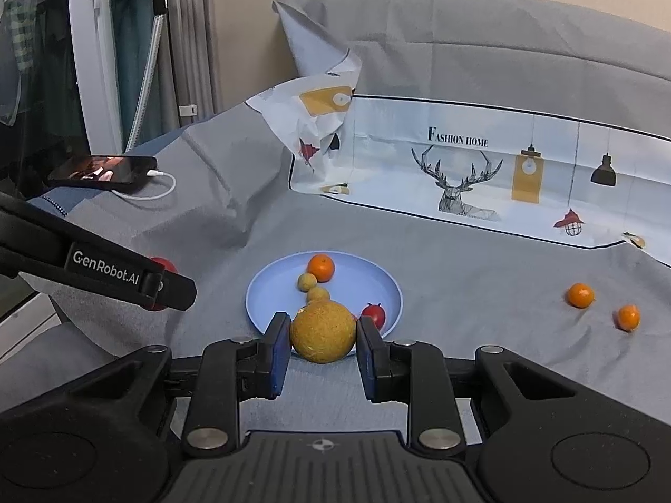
Looking at a see-through print of this image from behind, is the orange @ (628, 316) to the right or left of the smaller yellow fruit @ (308, 281)? Answer in JSON.
=> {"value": "left"}
Between the claim that the round yellow-brown fruit @ (323, 326) is further left than the orange @ (628, 316) and the claim that the orange @ (628, 316) is further left than the round yellow-brown fruit @ (323, 326), which is correct, the second claim or the first claim? Answer in JSON.
=> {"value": "the first claim"}
Suppose you list the objects from nearest to farthest relative to the camera. Is the round yellow-brown fruit @ (323, 326) listed earlier than the orange @ (628, 316)? Answer in JSON.
=> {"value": "yes"}
